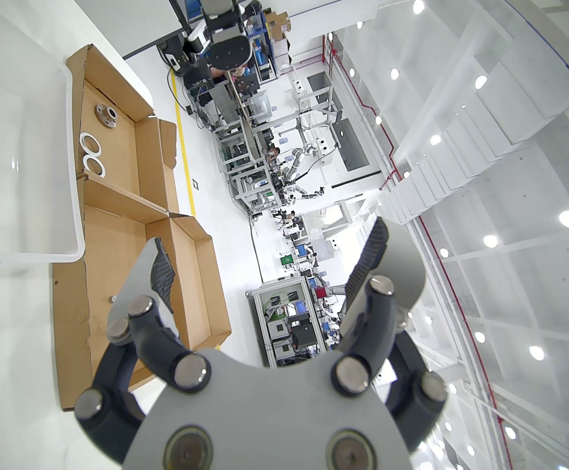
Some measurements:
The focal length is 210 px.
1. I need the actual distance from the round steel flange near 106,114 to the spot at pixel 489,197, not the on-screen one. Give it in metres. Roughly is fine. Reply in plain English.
Straight-line distance, the round steel flange near 106,114 to the spot at pixel 489,197: 4.49 metres.
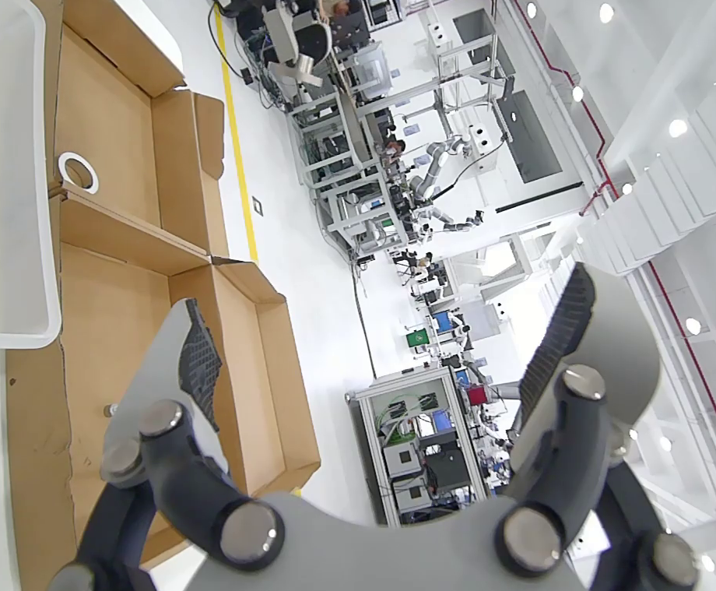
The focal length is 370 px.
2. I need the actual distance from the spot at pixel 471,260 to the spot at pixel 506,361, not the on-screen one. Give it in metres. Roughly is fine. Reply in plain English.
Straight-line distance, the spot at pixel 471,260 to the spot at pixel 506,361: 1.74 metres.
